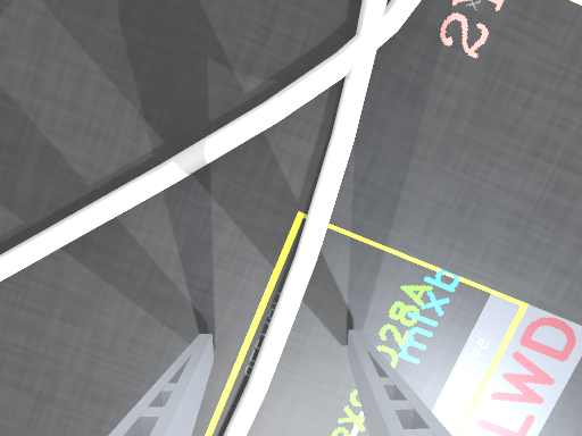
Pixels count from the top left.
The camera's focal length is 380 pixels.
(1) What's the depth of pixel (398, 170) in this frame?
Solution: 11.4 cm from the camera.
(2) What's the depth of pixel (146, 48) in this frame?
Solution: 10.8 cm from the camera.
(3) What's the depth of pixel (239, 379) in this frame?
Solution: 12.3 cm from the camera.
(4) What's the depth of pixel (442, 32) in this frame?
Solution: 10.9 cm from the camera.
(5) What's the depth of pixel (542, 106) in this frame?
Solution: 11.2 cm from the camera.
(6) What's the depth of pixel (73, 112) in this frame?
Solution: 11.0 cm from the camera.
